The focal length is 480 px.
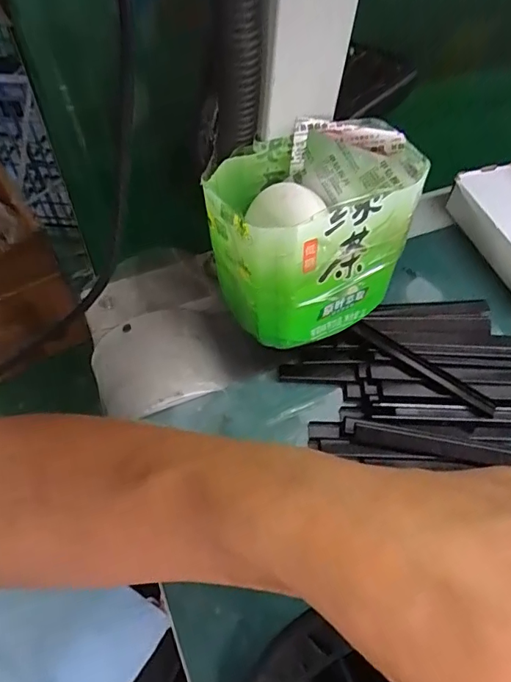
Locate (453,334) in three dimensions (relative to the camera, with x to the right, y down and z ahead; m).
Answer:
(0.140, -0.004, 0.343)

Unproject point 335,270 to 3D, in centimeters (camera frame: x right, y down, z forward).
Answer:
(4.2, -3.7, 25.2)

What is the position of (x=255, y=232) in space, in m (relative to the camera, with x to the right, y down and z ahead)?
(0.000, -0.050, 0.223)

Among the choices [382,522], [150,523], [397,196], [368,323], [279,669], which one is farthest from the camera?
[368,323]

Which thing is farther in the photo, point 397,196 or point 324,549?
point 397,196

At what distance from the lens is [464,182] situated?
39.9cm

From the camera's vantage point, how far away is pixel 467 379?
32.0 cm

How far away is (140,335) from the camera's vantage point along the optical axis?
0.34 m

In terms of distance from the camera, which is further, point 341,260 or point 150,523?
point 341,260

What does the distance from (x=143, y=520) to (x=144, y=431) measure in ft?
0.12

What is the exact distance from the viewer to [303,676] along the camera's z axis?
0.613 feet

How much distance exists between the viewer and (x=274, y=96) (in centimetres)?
23.8

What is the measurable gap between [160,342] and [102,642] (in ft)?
0.77

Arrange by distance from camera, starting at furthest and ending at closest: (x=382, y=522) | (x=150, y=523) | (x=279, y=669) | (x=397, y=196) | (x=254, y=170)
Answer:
(x=254, y=170), (x=397, y=196), (x=279, y=669), (x=150, y=523), (x=382, y=522)

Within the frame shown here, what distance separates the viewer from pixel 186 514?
6.15 inches

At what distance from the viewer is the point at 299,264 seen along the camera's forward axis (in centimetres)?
23.6

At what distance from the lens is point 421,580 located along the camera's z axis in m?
0.11

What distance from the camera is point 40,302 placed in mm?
1010

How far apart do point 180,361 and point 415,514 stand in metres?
0.23

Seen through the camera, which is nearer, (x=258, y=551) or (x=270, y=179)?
(x=258, y=551)

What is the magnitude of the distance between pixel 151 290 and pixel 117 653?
0.27m

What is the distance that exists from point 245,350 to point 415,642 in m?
0.24

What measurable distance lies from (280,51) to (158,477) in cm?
19.5
